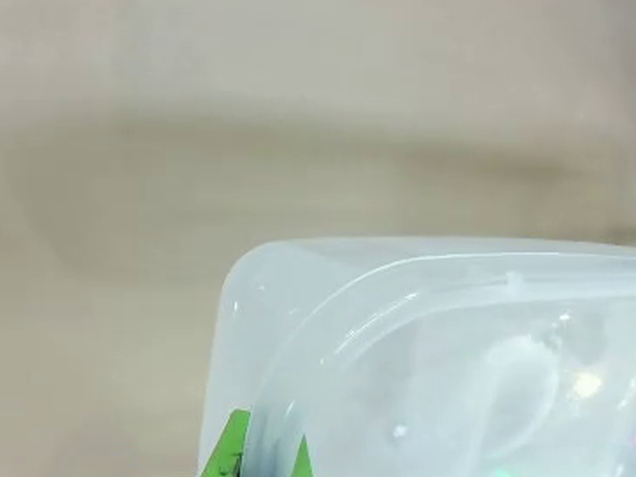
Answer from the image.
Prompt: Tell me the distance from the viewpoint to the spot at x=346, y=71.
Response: Approximately 35.2 centimeters.

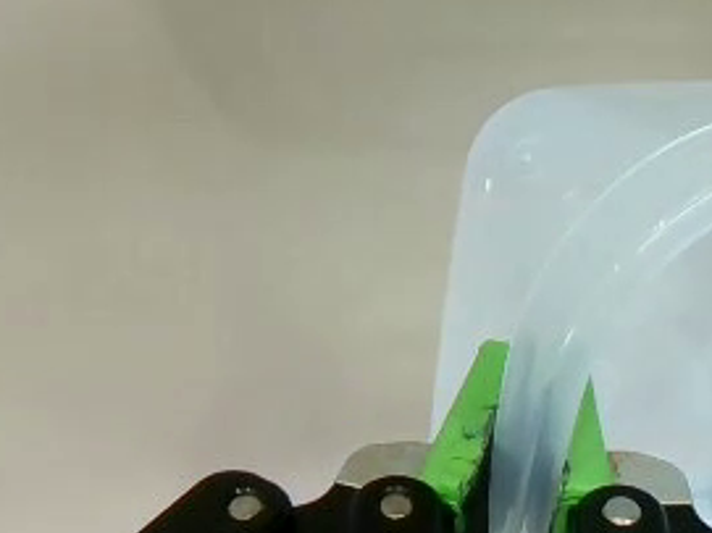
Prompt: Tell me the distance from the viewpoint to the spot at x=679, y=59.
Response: Approximately 36.0 centimeters.

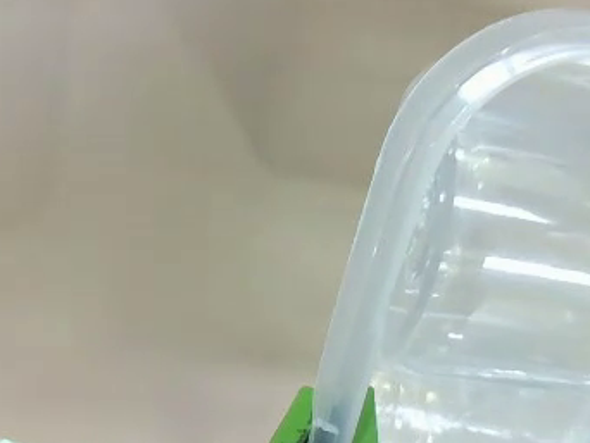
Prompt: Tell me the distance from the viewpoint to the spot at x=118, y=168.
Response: Approximately 30.1 centimeters.

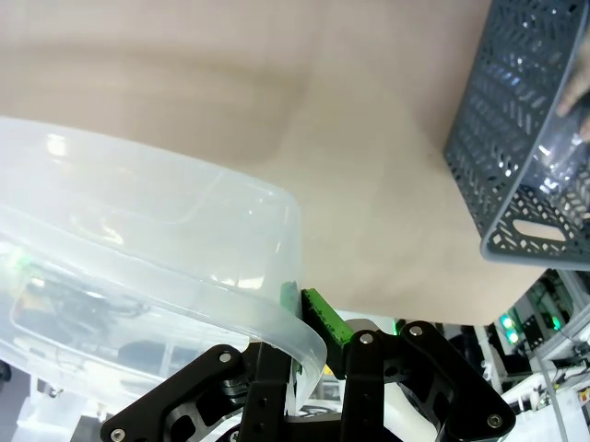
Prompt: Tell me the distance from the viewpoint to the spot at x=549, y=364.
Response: Approximately 114.7 centimeters.

